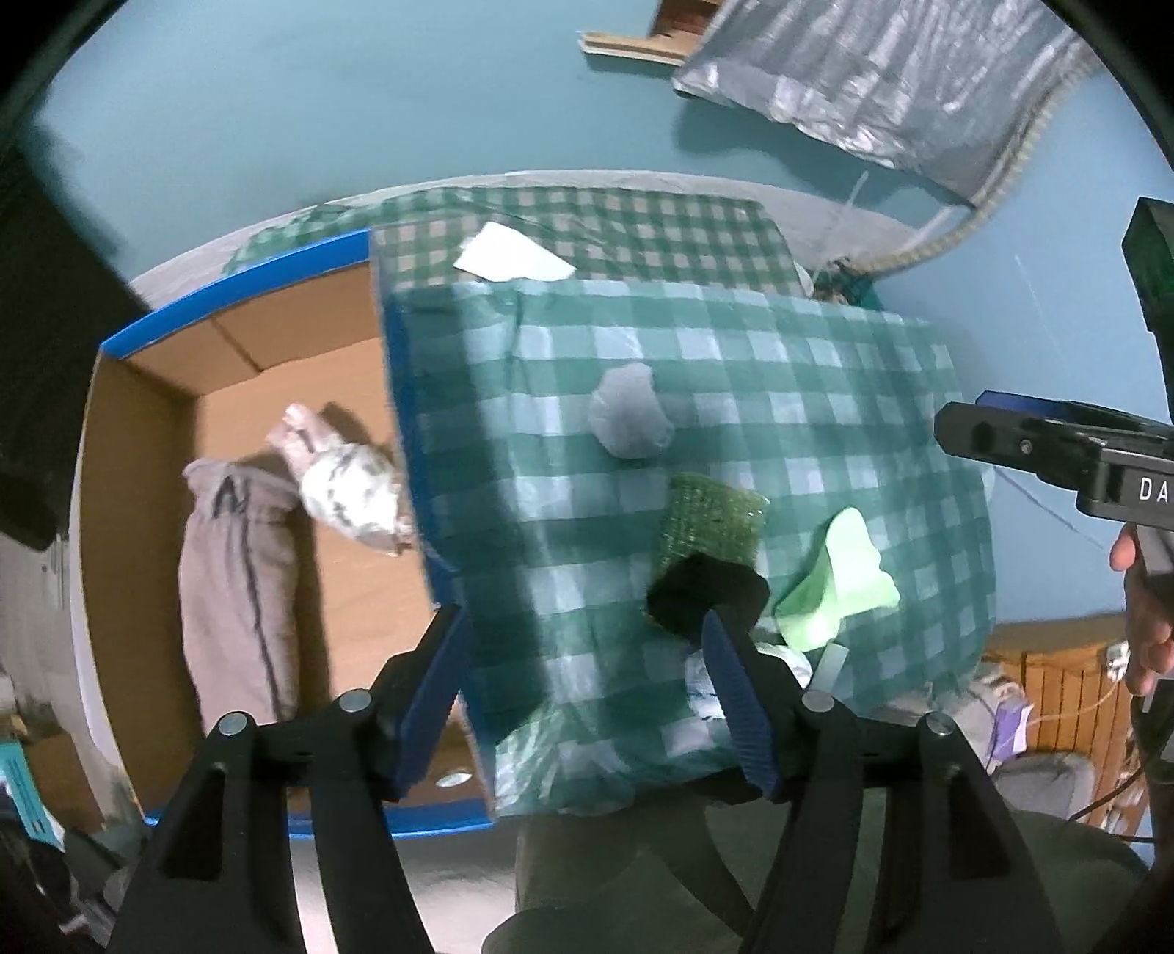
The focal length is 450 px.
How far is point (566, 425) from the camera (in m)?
0.313
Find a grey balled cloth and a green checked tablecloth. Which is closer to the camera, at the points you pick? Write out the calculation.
Grey balled cloth: pixel (629, 412), depth ≈ 28.7 cm
Green checked tablecloth: pixel (771, 382), depth ≈ 35.4 cm
Compare the depths: 28.7 < 35.4
Closer to the camera: grey balled cloth
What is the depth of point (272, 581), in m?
0.219
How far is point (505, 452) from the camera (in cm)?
30.0
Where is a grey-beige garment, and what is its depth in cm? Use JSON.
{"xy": [235, 573], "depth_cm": 20.5}
